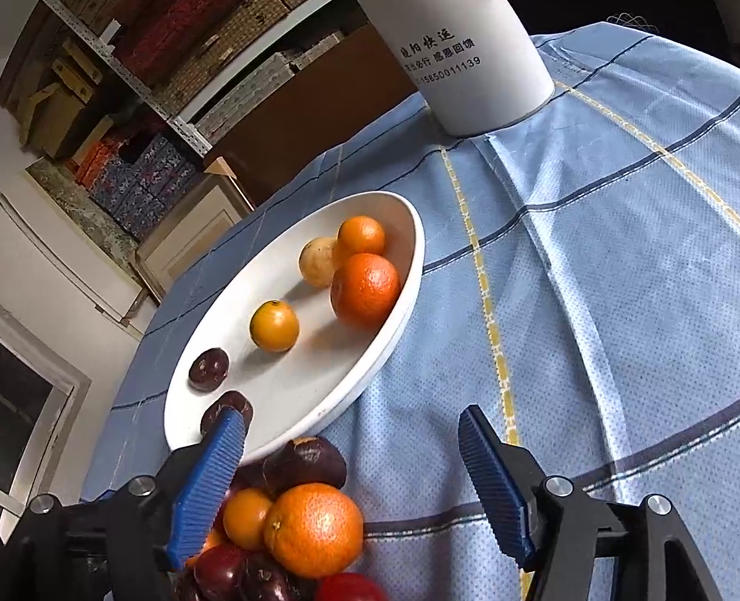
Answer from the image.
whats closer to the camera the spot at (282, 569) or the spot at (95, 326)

Should be the spot at (282, 569).

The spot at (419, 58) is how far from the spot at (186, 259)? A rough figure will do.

Somewhere around 129 cm.

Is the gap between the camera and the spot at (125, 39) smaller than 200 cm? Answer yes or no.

Yes

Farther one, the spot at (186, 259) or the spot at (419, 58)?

The spot at (186, 259) is further away.

